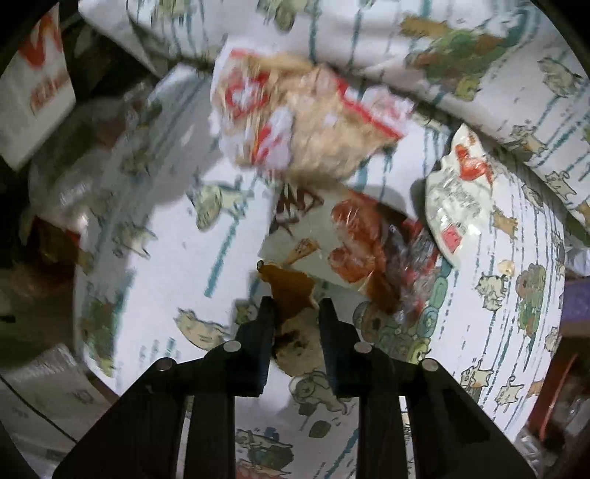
Query: What is the distance between the bed near 155,280 and the brown scrap near 291,291, measured point to point?
(A) 10.4 cm (B) 6.5 cm
Result: (A)
Query: What is the distance between pixel 189,276 and pixel 422,151, measured point to point?
(A) 31.9 cm (B) 19.8 cm
Result: (B)
Query: What is the distance between pixel 458,303 and pixel 459,100, measured point to point?
(A) 16.1 cm (B) 9.2 cm
Result: (A)
